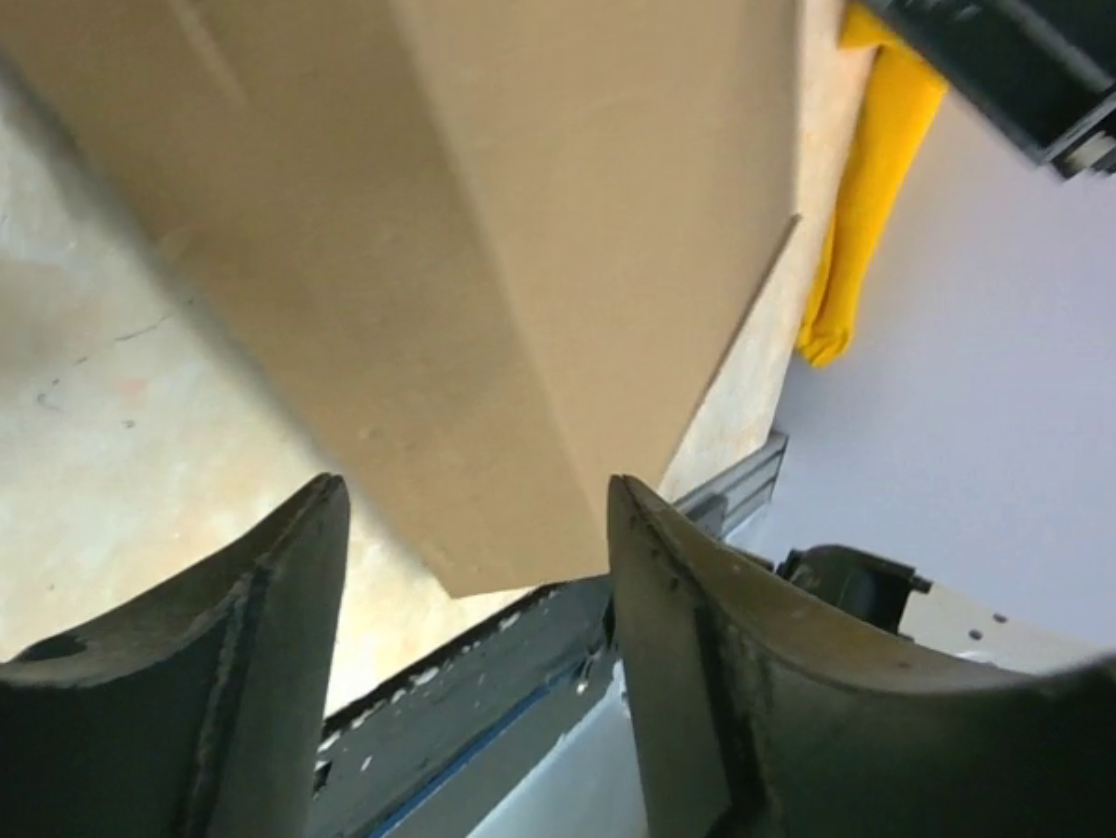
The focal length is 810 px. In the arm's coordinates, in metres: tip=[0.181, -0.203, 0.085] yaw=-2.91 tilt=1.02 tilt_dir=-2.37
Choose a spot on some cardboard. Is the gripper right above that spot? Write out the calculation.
Cardboard: at (437, 142)
Going straight down, the gripper lands at: (209, 394)
Gap right in the image ≈ 0.008 m
Gap up in the image ≈ 0.061 m
Image right, in the arm's axes = (cos(yaw), sin(yaw)) = (cos(-2.91), sin(-2.91)) = (-0.973, -0.230)
Image up, in the arm's axes = (-sin(yaw), cos(yaw)) = (0.230, -0.973)
Move = gap right × image right + gap up × image up = 0.008 × (-0.973, -0.230) + 0.061 × (0.230, -0.973) = (0.006, -0.061) m
Target = tip + move = (0.181, -0.203) + (0.006, -0.061) = (0.187, -0.264) m
Distance to move = √(0.006² + (-0.061)²) = 0.061 m
Lined up (within 0.02 m)? 0.061 ≥ 0.02, so no
